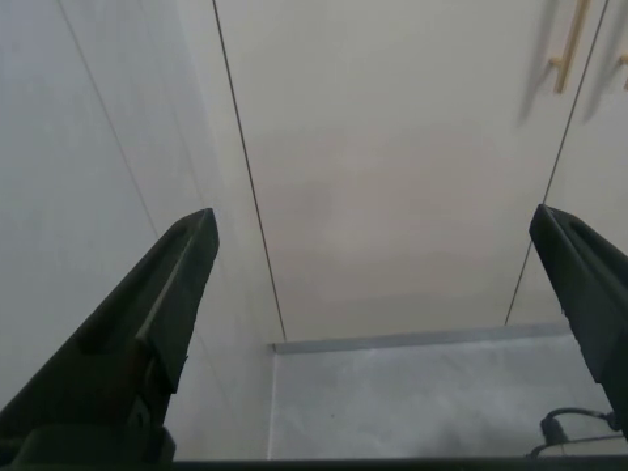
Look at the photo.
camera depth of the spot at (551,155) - 53 cm.
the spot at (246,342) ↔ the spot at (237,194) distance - 22 cm.
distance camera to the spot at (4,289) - 18 cm.
